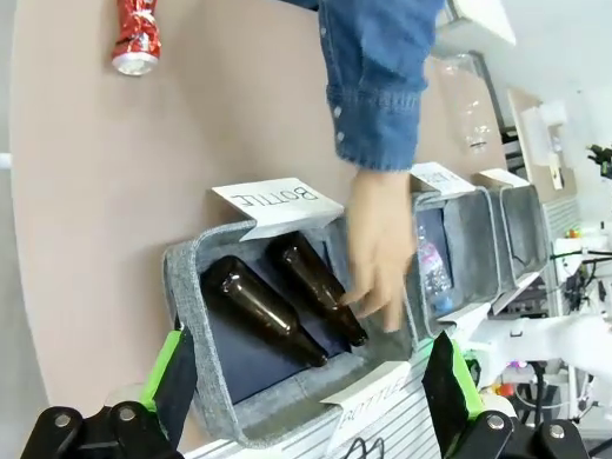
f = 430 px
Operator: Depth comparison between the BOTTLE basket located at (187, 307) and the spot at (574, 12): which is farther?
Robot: Probably the spot at (574, 12).
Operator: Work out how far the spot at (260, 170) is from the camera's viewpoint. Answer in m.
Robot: Maybe 0.54 m.
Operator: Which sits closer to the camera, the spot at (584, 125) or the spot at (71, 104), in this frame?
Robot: The spot at (71, 104) is closest.
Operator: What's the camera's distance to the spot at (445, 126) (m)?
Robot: 0.87 m.
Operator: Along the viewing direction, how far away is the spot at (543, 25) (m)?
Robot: Maybe 2.70 m.
